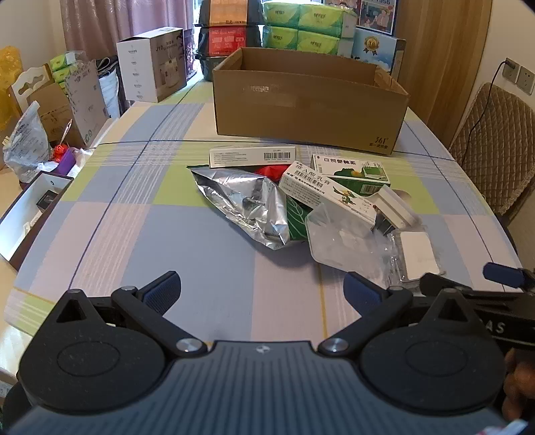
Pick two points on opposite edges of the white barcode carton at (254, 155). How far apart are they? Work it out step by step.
Physical size ~ 11.9 cm
Endpoints: (209, 158), (295, 154)
Size in the image = sqrt((295 - 209)**2 + (158 - 154)**2) = 86 px
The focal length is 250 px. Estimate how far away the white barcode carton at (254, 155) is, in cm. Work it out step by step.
Distance from the camera = focal length * physical size / size in the image = 250 * 11.9 / 86 = 34.6 cm
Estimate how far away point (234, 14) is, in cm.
50.5
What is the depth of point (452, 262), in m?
0.264
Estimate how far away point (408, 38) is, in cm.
59.9
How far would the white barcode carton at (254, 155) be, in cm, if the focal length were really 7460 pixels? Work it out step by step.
Distance from the camera = focal length * physical size / size in the image = 7460 * 11.9 / 86 = 1032.3 cm
